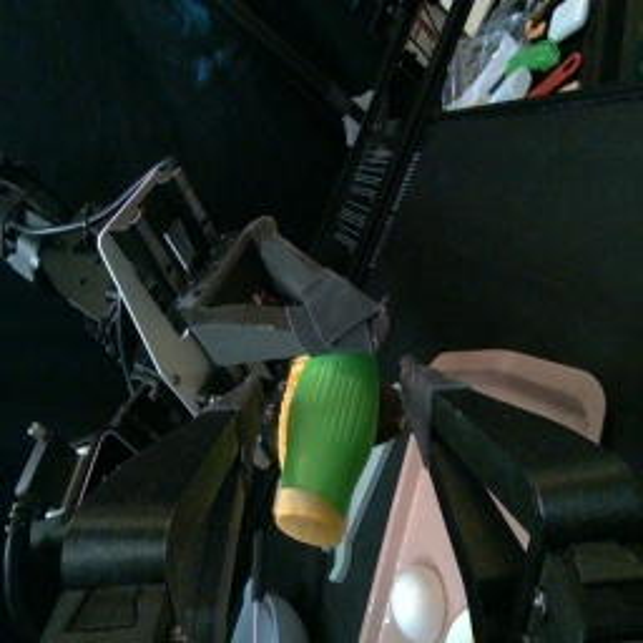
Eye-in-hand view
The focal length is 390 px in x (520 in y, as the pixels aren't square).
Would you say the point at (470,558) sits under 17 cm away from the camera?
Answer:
Yes.
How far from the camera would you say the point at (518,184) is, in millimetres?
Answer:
313 mm.
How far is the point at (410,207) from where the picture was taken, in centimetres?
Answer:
45.2 cm.
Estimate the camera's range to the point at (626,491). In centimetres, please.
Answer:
7.1 cm.
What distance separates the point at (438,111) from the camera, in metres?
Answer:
0.462 m.
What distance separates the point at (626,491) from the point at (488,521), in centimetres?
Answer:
4.2 cm.
